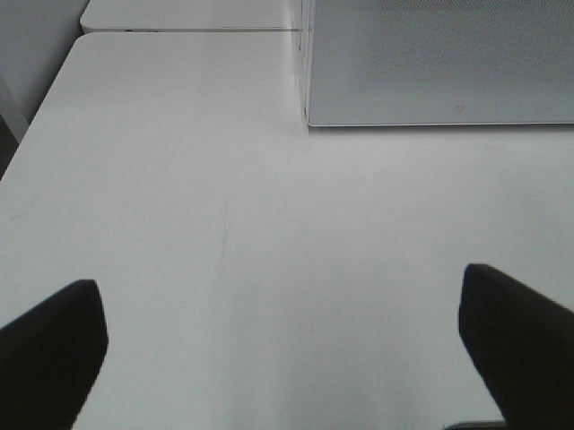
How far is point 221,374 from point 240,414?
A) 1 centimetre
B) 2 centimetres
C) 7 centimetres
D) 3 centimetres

D)

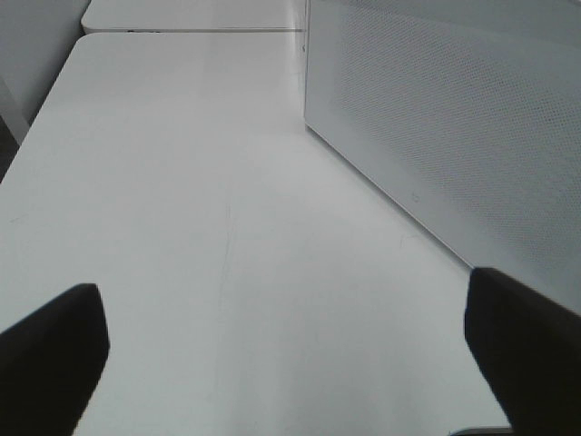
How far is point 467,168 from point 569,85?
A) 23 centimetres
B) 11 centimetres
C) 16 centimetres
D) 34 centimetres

B)

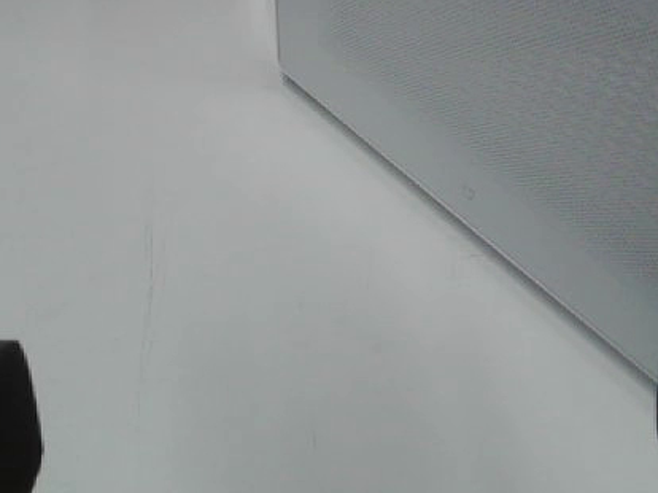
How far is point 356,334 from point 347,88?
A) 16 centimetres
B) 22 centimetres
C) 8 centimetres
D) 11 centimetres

A)

